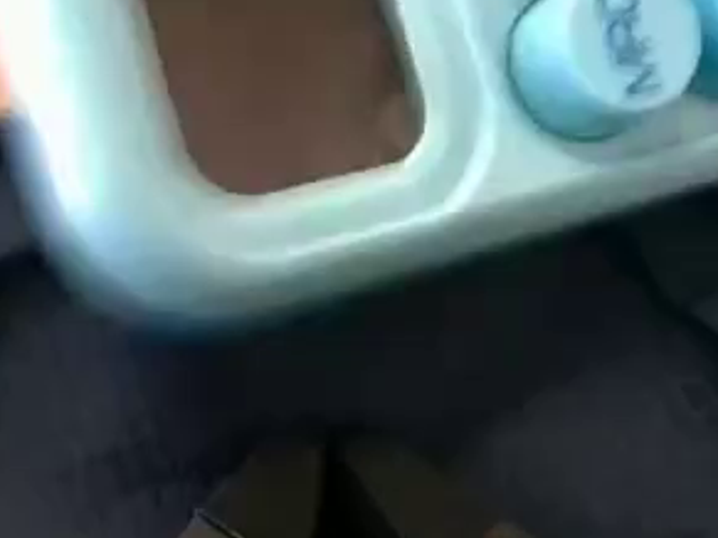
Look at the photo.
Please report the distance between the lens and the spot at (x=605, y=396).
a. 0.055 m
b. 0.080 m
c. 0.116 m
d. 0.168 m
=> c. 0.116 m
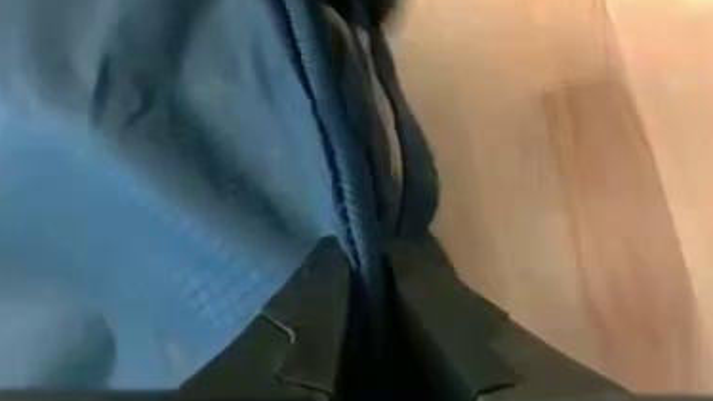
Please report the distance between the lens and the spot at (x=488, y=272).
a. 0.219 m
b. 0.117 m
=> a. 0.219 m
